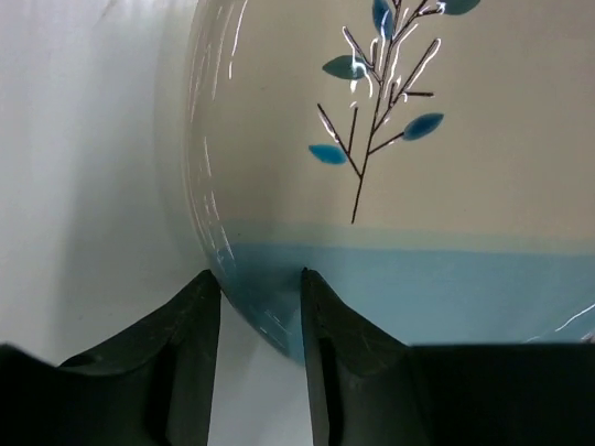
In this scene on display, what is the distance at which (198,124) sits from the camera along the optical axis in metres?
0.12

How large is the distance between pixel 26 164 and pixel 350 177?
0.314 ft

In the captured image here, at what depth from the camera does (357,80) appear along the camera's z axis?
130 mm

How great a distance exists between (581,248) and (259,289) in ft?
0.41

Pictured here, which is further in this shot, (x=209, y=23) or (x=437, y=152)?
(x=437, y=152)

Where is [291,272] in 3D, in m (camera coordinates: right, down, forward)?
(-0.002, 0.017, 0.147)

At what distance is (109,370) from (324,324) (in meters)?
0.05

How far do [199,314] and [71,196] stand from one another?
53mm

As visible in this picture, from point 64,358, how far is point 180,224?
2.46 inches

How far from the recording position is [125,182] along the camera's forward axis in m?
0.13

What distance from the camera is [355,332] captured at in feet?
0.29

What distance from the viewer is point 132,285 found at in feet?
0.46

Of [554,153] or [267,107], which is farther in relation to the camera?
[554,153]

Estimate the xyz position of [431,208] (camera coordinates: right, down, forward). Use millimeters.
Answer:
(46, -5, 150)

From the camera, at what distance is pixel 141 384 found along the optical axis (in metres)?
0.07

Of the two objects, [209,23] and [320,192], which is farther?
[320,192]

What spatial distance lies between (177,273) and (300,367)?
0.06 meters

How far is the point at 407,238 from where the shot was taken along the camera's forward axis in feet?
0.50

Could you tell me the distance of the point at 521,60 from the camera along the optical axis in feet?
0.46

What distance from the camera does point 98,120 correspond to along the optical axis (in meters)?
0.12

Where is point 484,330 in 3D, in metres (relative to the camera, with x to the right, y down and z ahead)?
(0.073, 0.042, 0.170)
